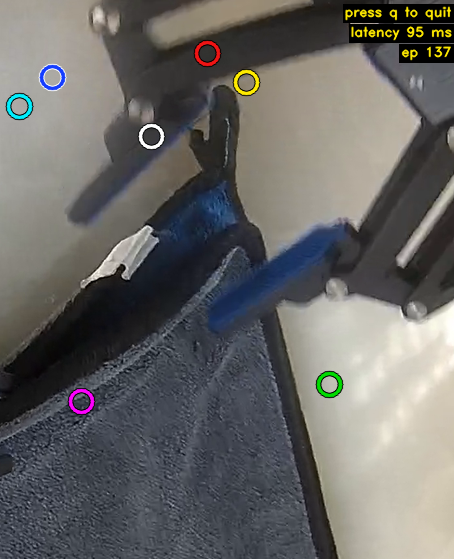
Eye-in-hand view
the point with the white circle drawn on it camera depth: 6.8 inches
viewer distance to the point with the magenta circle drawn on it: 7.3 inches
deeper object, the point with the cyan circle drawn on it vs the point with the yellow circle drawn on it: the point with the yellow circle drawn on it
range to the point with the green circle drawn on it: 10.8 inches
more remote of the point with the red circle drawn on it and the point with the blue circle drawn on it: the point with the blue circle drawn on it
